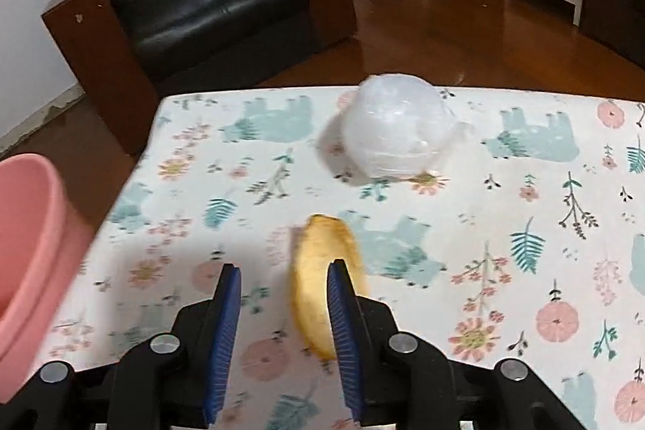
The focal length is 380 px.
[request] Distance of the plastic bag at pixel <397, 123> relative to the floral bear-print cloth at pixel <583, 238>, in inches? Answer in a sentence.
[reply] Between the floral bear-print cloth at pixel <583, 238> and the plastic bag at pixel <397, 123>, the distance is 4.7 in.
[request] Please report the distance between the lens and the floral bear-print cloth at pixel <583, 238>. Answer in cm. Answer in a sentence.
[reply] Looking through the camera, the floral bear-print cloth at pixel <583, 238> is about 14.7 cm away.
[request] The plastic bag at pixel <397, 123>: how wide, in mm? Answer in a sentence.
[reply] Measured across, the plastic bag at pixel <397, 123> comes to 52 mm.
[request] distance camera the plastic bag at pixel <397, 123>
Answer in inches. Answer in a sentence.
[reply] The plastic bag at pixel <397, 123> appears at a camera distance of 6.8 in.
